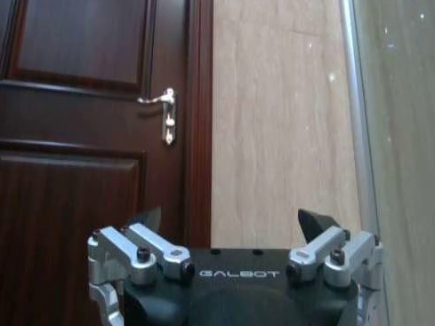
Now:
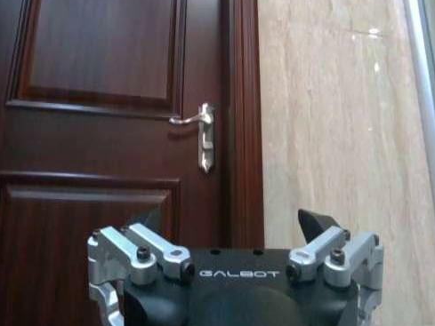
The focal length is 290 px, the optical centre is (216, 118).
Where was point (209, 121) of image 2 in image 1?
[172, 102]
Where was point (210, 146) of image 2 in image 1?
[172, 123]
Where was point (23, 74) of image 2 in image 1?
[13, 58]
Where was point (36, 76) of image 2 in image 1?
[24, 60]
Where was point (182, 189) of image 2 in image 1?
[148, 159]
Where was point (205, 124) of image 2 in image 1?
[168, 105]
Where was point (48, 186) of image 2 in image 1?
[33, 152]
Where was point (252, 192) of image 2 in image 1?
[203, 158]
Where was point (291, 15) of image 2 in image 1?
[243, 16]
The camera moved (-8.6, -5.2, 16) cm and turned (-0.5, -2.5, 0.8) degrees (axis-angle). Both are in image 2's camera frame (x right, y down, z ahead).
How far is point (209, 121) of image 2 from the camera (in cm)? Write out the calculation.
Match in image 1: (172, 102)
Lens distortion: small
Without the rotation = (172, 102) rotated by (0.5, 2.5, -0.8) degrees = (185, 100)
Shift in x = 185 - 209 = -24 px
Pixels from centre = 185 - 216 = -31 px
Depth = (focal length * move right - pixels from centre * move ahead) / shift = (290 * (-8.6) - (-31) * 16) / (-24) = (-2494 - (-496)) / (-24) = -1998 / (-24) = 83.2 cm
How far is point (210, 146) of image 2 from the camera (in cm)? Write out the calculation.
Match in image 1: (172, 123)
Lens distortion: small, but non-square pixels can throw off triangulation
Depth by eye: about 79.9 cm
